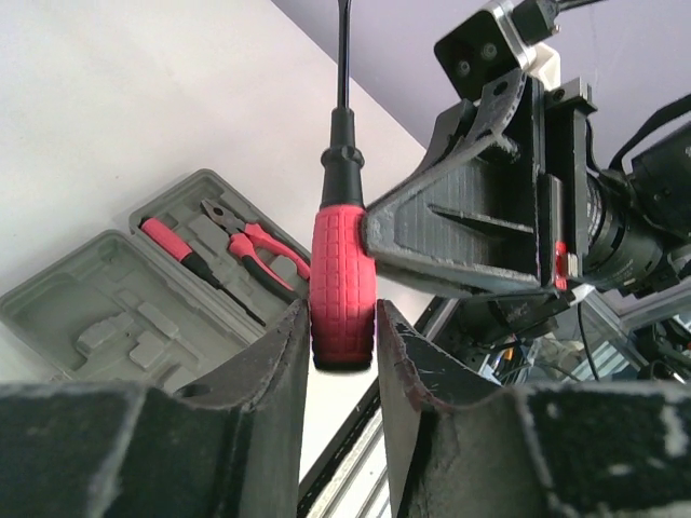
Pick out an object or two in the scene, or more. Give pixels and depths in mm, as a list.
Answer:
- red handle [343,283]: 134 mm
- red-handled screwdriver [186,253]: 423 mm
- containers [103,313]: 377 mm

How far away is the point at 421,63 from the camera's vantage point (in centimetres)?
72.9

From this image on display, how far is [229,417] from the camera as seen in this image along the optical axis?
0.045 meters

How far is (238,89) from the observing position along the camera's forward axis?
0.610 m

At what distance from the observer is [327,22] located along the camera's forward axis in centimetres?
77.1

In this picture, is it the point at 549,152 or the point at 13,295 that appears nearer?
the point at 549,152

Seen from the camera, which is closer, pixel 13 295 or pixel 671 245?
pixel 671 245

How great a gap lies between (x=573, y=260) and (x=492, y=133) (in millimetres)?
62

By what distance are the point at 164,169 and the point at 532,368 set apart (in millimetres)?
558

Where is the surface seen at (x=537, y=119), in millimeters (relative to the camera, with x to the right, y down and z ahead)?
(84, -62, 185)

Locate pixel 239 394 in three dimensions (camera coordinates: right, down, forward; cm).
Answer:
(-1.8, 2.3, 7.0)

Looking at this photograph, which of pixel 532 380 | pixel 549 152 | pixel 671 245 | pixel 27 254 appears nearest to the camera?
pixel 549 152

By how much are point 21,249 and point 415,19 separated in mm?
650

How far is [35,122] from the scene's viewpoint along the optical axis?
44.3 centimetres

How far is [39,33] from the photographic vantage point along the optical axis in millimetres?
501

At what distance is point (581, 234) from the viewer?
0.577ft

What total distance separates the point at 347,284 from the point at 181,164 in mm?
436

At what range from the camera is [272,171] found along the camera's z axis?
562 mm
